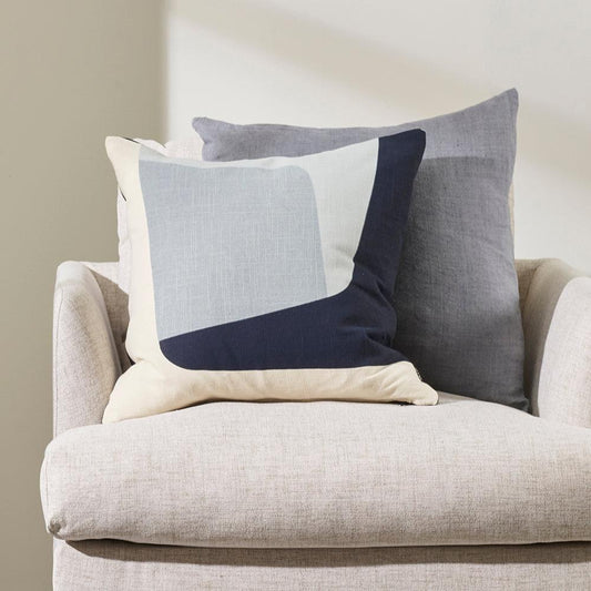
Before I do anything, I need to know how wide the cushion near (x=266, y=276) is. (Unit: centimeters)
43.1 centimeters

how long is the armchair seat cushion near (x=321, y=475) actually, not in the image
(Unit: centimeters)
74.5 centimeters

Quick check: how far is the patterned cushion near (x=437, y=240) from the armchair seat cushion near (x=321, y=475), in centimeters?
62.9 centimeters

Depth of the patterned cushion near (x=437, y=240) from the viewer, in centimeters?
259.1 centimeters

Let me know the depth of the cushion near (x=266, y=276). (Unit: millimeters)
2357 millimeters

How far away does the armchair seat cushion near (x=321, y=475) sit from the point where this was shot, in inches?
82.7 inches

